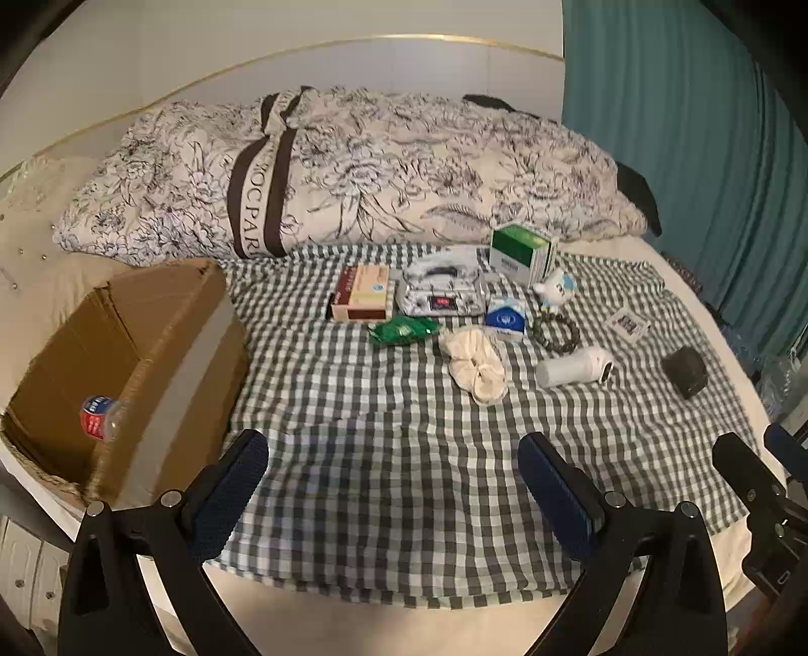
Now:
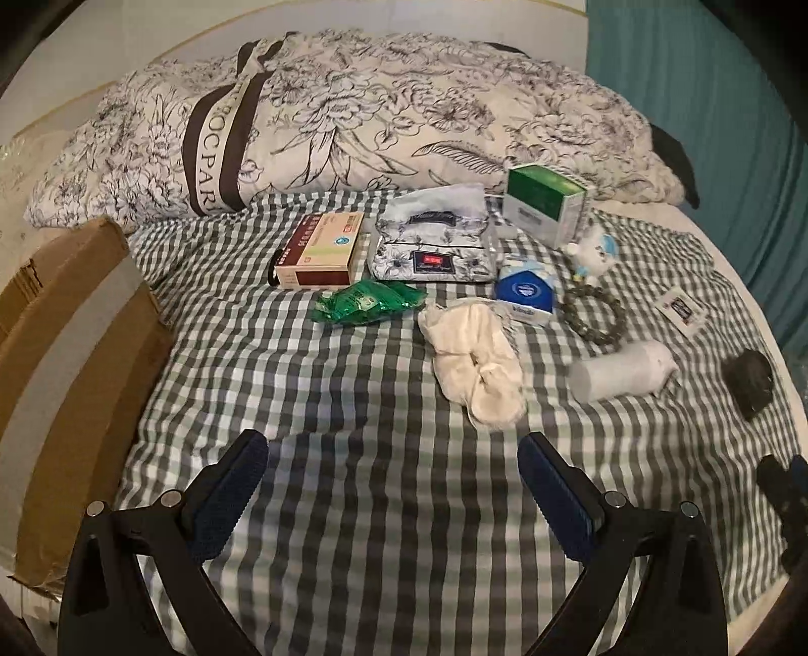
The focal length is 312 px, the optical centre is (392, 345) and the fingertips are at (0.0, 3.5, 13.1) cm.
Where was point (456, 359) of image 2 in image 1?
[464, 362]
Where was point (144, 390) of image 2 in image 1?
[234, 393]
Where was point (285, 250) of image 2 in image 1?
[335, 293]
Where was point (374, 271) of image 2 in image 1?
[404, 309]
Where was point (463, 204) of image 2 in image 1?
[462, 262]
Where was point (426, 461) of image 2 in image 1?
[449, 424]
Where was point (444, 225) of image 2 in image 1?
[449, 276]
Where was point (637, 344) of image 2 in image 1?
[584, 351]
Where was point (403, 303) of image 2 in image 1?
[427, 331]
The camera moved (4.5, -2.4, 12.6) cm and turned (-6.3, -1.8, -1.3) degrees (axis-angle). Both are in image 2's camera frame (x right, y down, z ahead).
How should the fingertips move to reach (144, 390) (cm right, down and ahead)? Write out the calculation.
Same point in image 1: (234, 393)
Lens distortion: too large to triangulate
Estimated depth ≈ 20.3 cm
Right of the camera ≈ -21.3 cm
Down from the camera ≈ 3.8 cm
Offset = (right, down, depth) − fingertips = (-21.3, 3.8, 20.3) − (0.0, 3.5, 13.1) = (-21.3, 0.3, 7.2) cm
Between the fingers? no
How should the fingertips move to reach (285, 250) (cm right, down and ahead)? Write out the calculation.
Same point in image 1: (335, 293)
Lens distortion: too large to triangulate
Estimated depth ≈ 28.8 cm
Right of the camera ≈ -10.7 cm
Down from the camera ≈ -9.6 cm
Offset = (right, down, depth) − fingertips = (-10.7, -9.6, 28.8) − (0.0, 3.5, 13.1) = (-10.7, -13.1, 15.7) cm
Between the fingers? no
